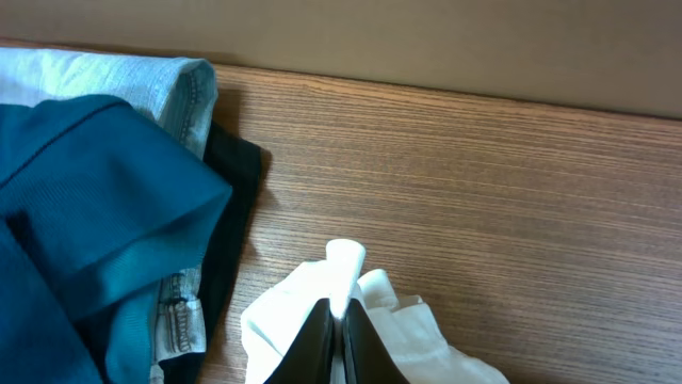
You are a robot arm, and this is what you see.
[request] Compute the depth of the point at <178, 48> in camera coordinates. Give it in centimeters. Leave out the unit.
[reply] 27.2
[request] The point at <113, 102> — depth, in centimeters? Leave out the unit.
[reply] 19.4
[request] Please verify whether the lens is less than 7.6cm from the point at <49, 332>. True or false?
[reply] False.
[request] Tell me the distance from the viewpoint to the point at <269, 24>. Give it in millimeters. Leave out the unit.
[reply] 220
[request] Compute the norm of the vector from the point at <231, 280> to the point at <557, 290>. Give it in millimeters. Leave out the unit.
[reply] 216
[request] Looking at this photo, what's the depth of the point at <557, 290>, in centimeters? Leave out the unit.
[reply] 22.1
